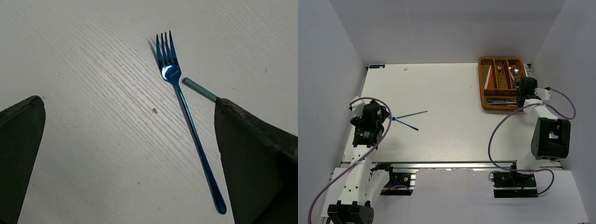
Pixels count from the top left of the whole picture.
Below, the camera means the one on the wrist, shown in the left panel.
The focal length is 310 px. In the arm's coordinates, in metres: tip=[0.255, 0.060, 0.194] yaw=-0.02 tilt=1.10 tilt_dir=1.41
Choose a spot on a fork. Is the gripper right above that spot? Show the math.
Fork: pixel (188, 121)
Going straight down, the gripper lands at: (88, 117)
Offset right in the image ≈ 0.111 m
Offset up in the image ≈ -0.003 m
Image right, in the arm's axes = (cos(yaw), sin(yaw)) = (cos(-0.02), sin(-0.02)) = (1.000, -0.020)
Image up, in the arm's axes = (-sin(yaw), cos(yaw)) = (0.020, 1.000)
Move = offset right * image right + offset up * image up = 0.111 * (1.000, -0.020) + (-0.003) * (0.020, 1.000) = (0.111, -0.005) m
Target = tip + move = (0.255, 0.060) + (0.111, -0.005) = (0.366, 0.055) m
Distance to move = sqrt(0.111^2 + (-0.005)^2) = 0.111 m
Lined up (within 0.02 m)? 0.111 >= 0.02, so no
